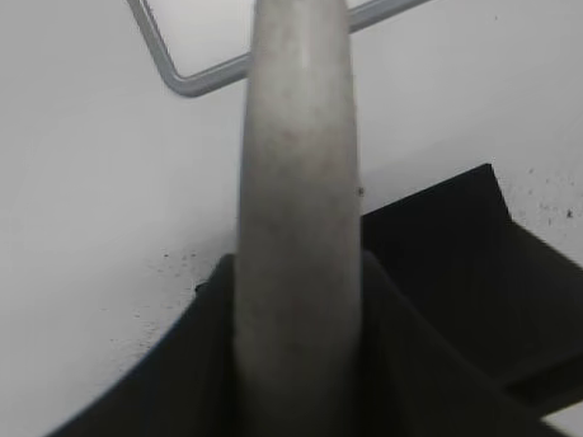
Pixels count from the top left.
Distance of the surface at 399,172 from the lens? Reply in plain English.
Estimated at 30.4 cm.
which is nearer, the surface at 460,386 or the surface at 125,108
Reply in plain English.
Should be the surface at 460,386.
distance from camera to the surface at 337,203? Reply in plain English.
The depth is 9.1 cm.
